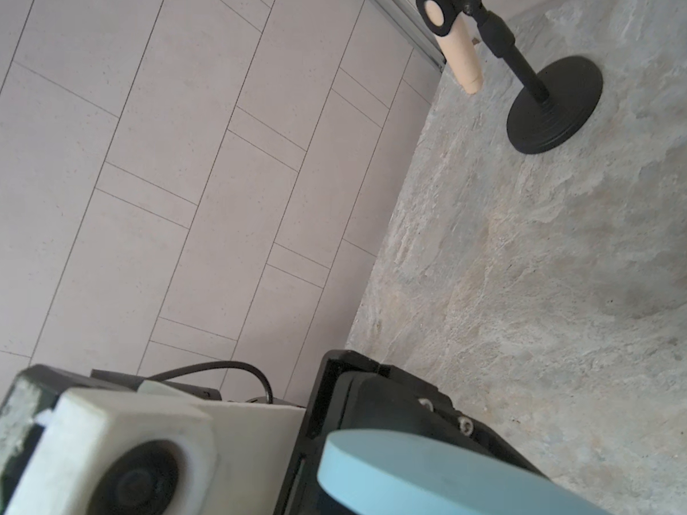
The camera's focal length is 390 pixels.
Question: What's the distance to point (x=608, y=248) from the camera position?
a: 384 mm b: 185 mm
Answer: a

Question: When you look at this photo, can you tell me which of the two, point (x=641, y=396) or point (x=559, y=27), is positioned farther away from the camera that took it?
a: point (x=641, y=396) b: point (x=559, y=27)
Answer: b

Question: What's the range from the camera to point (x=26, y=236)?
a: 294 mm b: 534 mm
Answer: b

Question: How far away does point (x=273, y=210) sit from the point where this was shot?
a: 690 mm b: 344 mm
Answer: a

